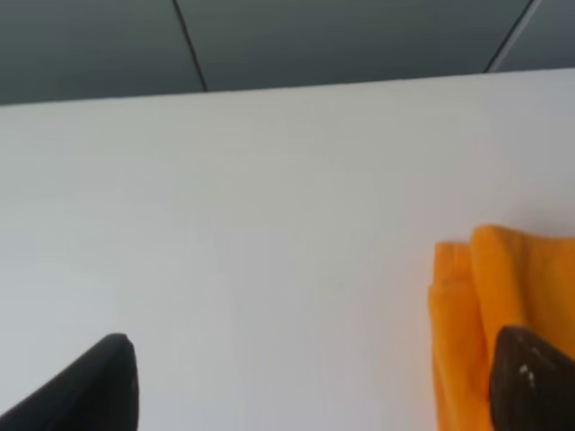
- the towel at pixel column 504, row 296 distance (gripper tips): 0.300 m
